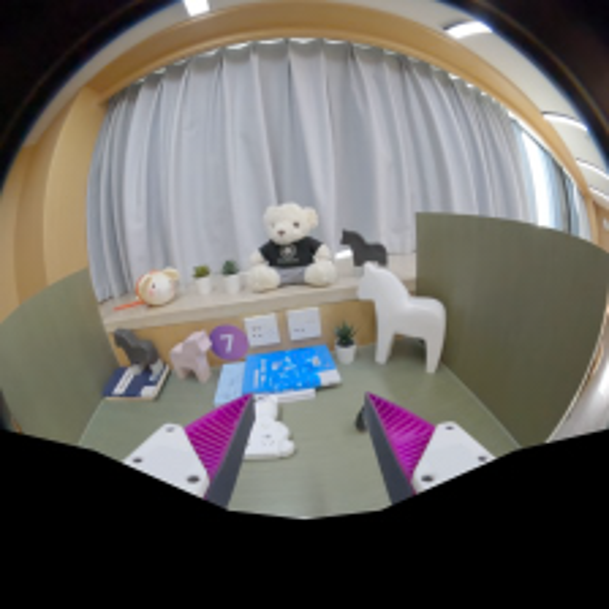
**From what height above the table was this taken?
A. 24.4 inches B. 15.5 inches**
B.

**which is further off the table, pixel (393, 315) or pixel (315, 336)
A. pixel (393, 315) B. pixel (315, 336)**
A.

